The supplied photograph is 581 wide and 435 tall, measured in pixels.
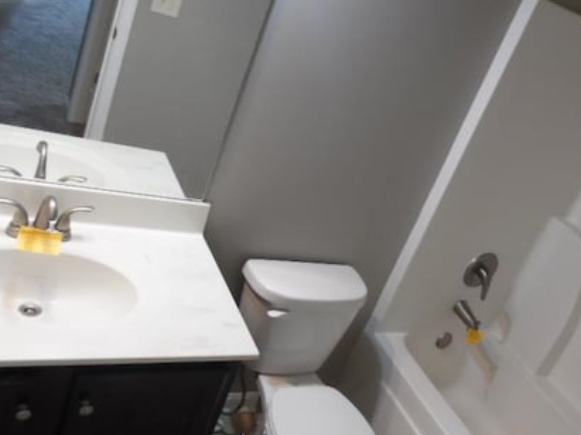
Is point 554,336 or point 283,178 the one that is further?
point 554,336

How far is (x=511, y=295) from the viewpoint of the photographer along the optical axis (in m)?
2.31

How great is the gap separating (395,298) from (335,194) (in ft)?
1.60

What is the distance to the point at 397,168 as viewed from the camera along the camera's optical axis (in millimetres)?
1847

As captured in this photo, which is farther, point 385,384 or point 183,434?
point 385,384

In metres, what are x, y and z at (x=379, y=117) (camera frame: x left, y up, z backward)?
(-0.27, 0.31, -1.74)

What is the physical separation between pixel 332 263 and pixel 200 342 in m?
0.75

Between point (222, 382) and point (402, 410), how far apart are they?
0.84 metres

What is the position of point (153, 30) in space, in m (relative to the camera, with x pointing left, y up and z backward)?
(0.34, 0.47, -1.45)

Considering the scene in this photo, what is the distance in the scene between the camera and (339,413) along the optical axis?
174 centimetres

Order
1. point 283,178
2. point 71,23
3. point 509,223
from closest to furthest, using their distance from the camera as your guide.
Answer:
point 71,23
point 283,178
point 509,223

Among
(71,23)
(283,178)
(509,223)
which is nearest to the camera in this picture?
(71,23)

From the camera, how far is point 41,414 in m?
1.21

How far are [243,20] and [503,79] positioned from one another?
2.70 ft

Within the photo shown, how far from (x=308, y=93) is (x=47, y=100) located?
663 millimetres

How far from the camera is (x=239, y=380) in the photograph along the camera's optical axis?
2.08 m

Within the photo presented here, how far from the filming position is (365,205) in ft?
6.18

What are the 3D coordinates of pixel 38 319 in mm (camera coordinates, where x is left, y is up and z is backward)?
(527, -214, -1301)

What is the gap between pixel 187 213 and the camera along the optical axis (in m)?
1.65

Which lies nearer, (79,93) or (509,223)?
(79,93)

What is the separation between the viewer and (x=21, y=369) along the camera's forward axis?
1138 millimetres

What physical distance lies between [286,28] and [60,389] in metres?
0.99

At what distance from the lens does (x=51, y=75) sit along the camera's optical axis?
55.8 inches
